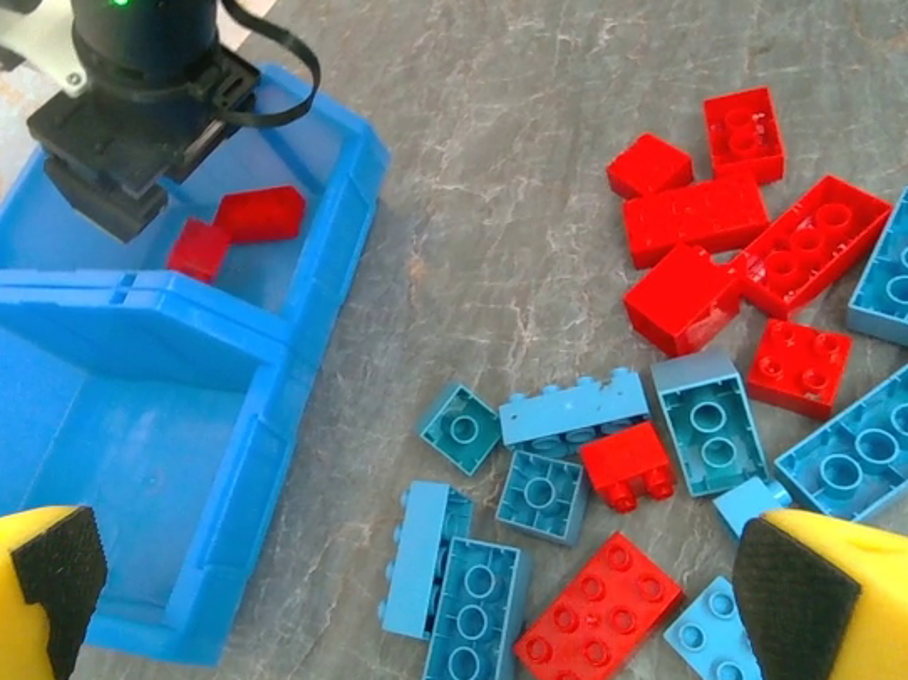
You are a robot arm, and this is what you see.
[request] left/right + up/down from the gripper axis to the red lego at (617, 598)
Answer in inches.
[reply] The alignment correction needed for the red lego at (617, 598) in the gripper's own frame is 3.1 in to the right and 5.7 in down.
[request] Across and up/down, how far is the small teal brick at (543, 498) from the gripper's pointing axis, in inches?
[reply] The gripper should go 2.2 in to the right and 5.4 in down.
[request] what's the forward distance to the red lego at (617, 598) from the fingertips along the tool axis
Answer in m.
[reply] 0.110 m forward.
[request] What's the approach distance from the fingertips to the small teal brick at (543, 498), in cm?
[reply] Close to 15.6 cm.
